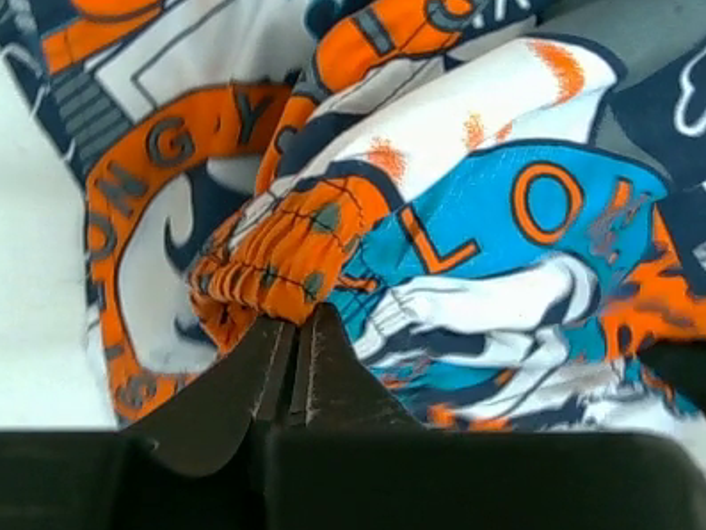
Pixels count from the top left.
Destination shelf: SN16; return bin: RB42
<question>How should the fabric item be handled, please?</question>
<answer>Grip a gathered fold firmly but gently, and lift slowly so the cloth doesn't snag or slip.</answer>
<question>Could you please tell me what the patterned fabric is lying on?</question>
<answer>On a white surface.</answer>
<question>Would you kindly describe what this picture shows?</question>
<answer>A dark gripper is at a bunched-up piece of colourful printed fabric in orange, blue, white, navy and grey, with lettering and cartoon-like graphics, on a white surface.</answer>
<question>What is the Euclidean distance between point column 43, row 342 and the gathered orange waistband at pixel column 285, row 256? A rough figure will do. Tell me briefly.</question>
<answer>Somewhere around 20 centimeters.</answer>
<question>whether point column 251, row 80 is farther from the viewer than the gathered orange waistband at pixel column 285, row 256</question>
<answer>yes</answer>
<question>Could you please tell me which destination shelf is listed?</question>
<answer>The destination shelf is SN16.</answer>
